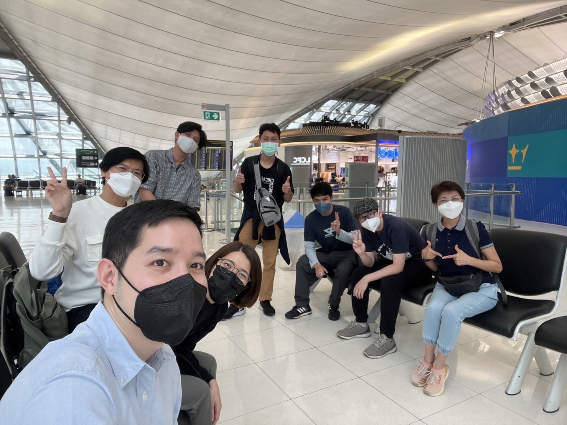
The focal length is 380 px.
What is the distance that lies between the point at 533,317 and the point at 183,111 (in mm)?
20525

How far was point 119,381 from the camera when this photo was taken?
2.33ft

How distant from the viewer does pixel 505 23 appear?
16109 mm

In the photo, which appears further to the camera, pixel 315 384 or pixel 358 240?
pixel 358 240

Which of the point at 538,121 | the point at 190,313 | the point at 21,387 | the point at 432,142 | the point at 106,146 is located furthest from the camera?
the point at 106,146

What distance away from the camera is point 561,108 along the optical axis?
889cm

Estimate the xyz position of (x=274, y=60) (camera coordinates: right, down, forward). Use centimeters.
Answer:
(-32, -572, 1420)

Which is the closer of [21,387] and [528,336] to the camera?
[21,387]

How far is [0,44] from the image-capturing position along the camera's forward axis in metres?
24.8

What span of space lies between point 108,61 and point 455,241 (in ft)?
51.6

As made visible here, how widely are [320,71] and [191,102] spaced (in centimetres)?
688

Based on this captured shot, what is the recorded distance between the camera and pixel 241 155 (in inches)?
1444

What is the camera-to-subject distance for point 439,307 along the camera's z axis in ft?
7.98

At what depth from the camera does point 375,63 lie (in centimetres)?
1819

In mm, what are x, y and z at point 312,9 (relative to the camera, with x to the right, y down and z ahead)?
(724, -5147, 9594)

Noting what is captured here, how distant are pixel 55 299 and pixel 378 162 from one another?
22.9 m

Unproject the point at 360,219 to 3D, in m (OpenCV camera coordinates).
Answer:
(0.61, 0.06, 2.98)

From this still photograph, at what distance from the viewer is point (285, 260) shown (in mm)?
3842

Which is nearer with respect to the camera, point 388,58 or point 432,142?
point 432,142

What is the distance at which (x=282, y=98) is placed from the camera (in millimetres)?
20984

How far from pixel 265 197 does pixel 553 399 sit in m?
2.52

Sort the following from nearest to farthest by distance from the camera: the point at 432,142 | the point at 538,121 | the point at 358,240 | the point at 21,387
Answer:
the point at 21,387
the point at 358,240
the point at 432,142
the point at 538,121

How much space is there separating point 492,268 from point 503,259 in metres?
0.34
